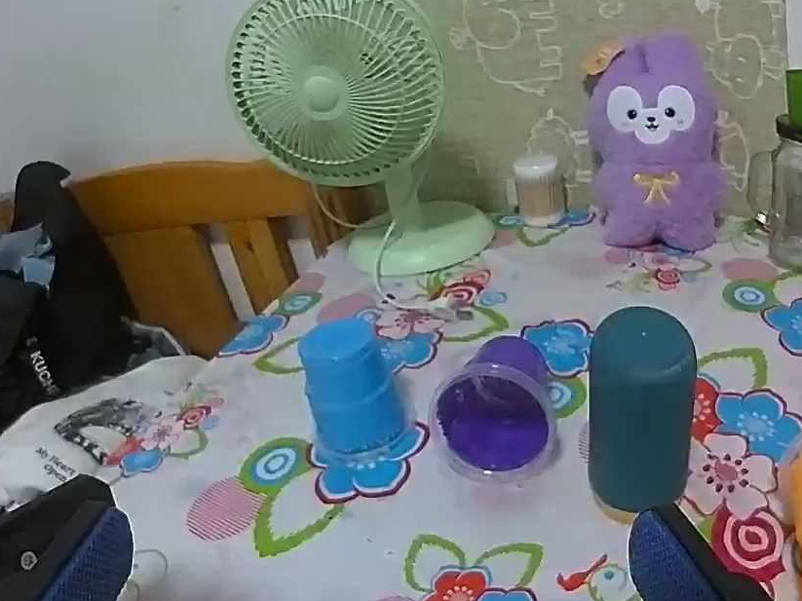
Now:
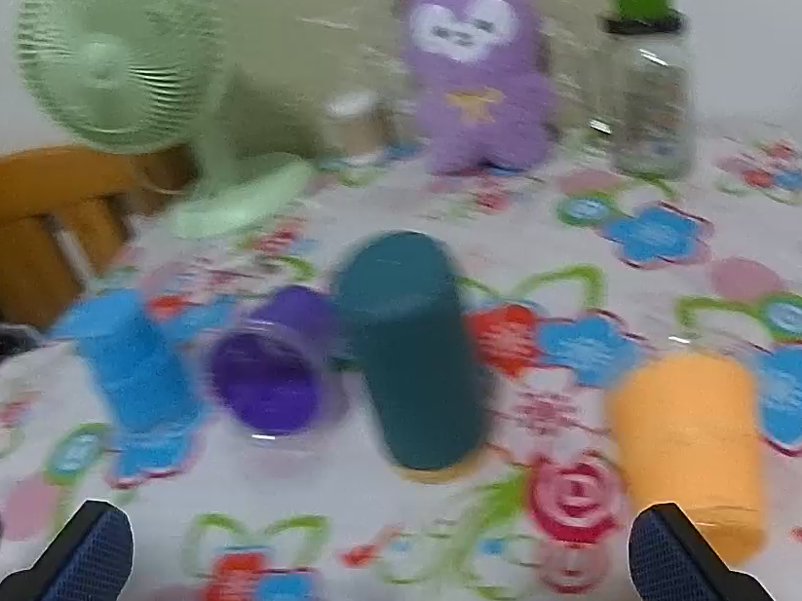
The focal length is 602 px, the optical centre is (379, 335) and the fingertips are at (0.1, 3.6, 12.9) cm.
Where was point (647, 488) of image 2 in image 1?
out of view
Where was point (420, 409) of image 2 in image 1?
[648, 462]
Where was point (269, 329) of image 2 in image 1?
[511, 375]
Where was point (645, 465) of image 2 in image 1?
out of view
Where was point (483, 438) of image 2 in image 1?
[680, 490]
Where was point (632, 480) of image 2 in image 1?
out of view
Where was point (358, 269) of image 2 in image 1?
[613, 334]
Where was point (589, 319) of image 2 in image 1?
[757, 396]
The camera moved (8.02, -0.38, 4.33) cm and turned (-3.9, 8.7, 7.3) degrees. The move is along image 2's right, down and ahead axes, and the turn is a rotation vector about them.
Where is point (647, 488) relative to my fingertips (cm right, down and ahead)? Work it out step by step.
In image 1: out of view, so can't triangulate
Depth by eye ≈ 20.3 cm
Right of the camera ≈ 10.0 cm
Down from the camera ≈ 5.7 cm
From the fingertips = (right, down, depth) − fingertips = (10.0, 5.7, 20.3) − (0.1, 3.6, 12.9) = (9.9, 2.1, 7.4) cm
Is that point where the fingertips would close? no
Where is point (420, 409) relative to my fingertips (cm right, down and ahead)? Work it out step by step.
In image 1: (648, 462)
Lens distortion: too large to triangulate
Depth by eye ≈ 25.7 cm
Right of the camera = (x − centre x) × depth ÷ focal length = (420 − 379) × 25.7 ÷ 602 = 1.8 cm
Down from the camera = (y − centre y) × depth ÷ focal length = (409 − 335) × 25.7 ÷ 602 = 3.2 cm
From the fingertips = (right, down, depth) − fingertips = (1.8, 3.2, 25.7) − (0.1, 3.6, 12.9) = (1.7, -0.4, 12.8) cm
Is that point where the fingertips would close? no
